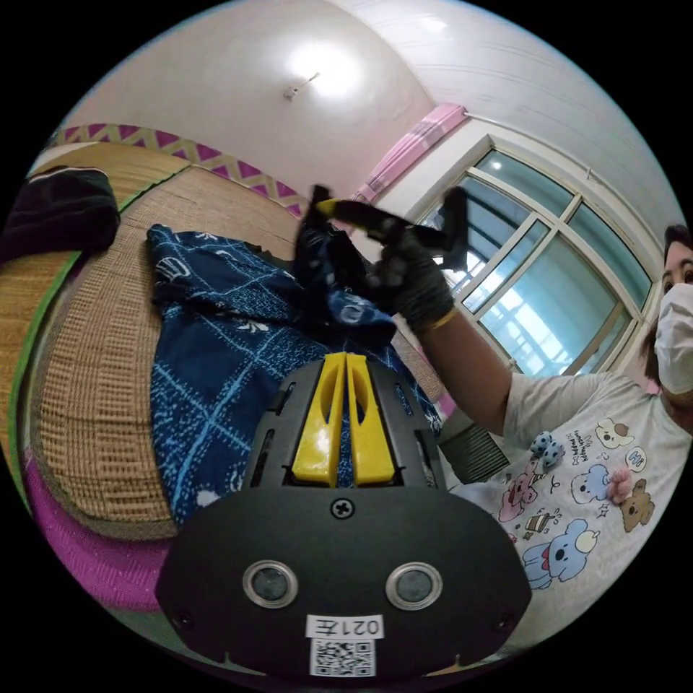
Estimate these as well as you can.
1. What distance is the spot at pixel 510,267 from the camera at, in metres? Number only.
1.30
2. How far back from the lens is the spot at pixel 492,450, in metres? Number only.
1.11
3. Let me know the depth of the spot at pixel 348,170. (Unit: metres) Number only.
1.69
